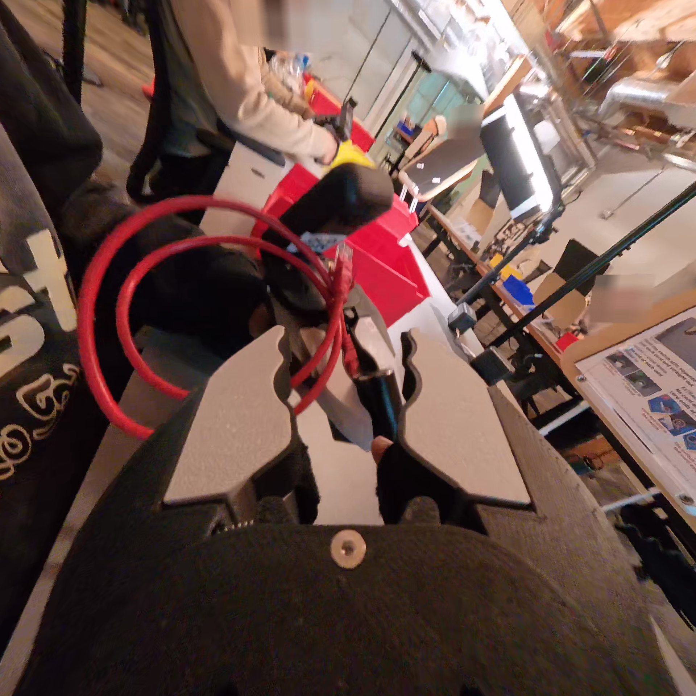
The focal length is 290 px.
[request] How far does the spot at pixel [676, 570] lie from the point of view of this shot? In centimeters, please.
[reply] 115.5 centimeters
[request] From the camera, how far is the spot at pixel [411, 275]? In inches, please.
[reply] 22.7 inches
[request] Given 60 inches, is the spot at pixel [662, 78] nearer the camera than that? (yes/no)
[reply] no
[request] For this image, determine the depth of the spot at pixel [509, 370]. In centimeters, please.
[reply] 64.9 centimeters
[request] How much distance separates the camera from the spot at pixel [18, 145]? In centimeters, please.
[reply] 20.2 centimeters
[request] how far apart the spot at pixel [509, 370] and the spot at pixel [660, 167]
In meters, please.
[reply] 5.841 meters
